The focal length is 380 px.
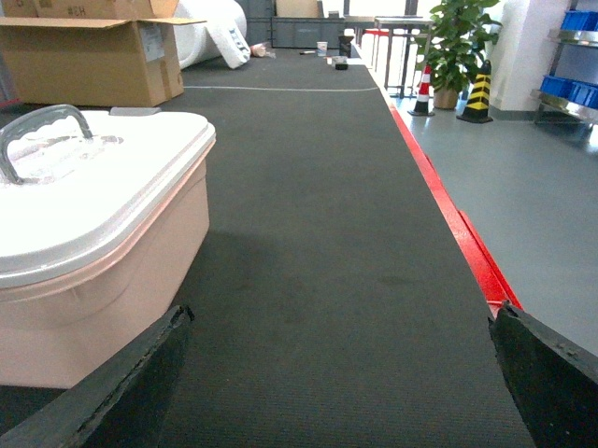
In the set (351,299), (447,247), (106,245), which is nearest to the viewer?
(106,245)

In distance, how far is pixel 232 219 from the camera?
1.910ft

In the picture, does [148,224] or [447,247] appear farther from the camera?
[447,247]

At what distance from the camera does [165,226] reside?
1.171ft

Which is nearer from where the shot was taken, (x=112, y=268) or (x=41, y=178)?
(x=112, y=268)

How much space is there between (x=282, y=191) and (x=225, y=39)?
1.509 meters

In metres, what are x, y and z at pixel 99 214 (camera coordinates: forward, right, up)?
(0.254, -0.141, 0.012)

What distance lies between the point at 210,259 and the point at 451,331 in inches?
11.80

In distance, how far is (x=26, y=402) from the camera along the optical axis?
0.316 meters

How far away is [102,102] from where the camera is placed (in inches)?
46.78

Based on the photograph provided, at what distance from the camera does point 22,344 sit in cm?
26.5

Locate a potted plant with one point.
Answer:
(457, 47)

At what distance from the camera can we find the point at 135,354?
80mm

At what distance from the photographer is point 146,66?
1.131m

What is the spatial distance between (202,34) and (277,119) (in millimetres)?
1034

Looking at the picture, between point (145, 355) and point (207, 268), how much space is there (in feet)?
1.320

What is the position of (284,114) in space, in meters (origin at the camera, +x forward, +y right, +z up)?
(1.143, -0.065, 0.359)

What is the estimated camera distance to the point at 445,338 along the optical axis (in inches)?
14.88

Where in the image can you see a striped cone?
[478, 93]
